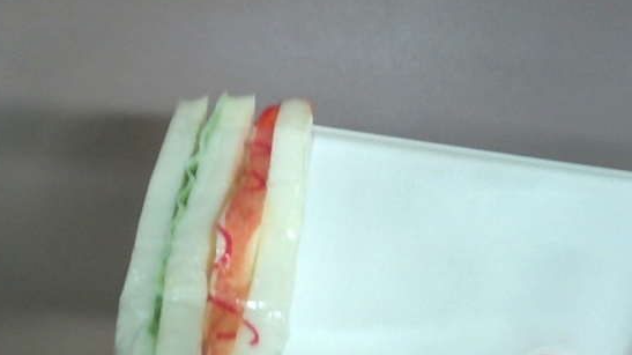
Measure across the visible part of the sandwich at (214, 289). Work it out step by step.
Physical span ≈ 4.5 cm
Edges: (126, 278), (291, 300)
Apparent span = sqrt((291 - 126)^2 + (300 - 278)^2) = 166 px
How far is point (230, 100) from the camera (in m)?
0.145
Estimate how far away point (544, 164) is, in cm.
34.0
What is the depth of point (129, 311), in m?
0.117
